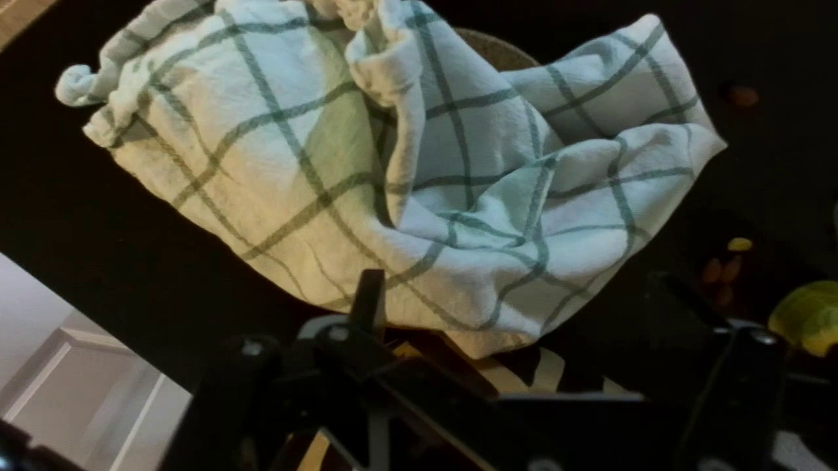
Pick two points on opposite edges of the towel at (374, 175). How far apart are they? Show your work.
Actual size ~ 26.4 cm
Edges: (114, 160), (684, 193)
Size in pixels = sqrt((684 - 114)**2 + (193 - 160)**2) = 571 px
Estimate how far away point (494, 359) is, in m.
0.224
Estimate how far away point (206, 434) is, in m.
0.083
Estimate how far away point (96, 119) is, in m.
0.207
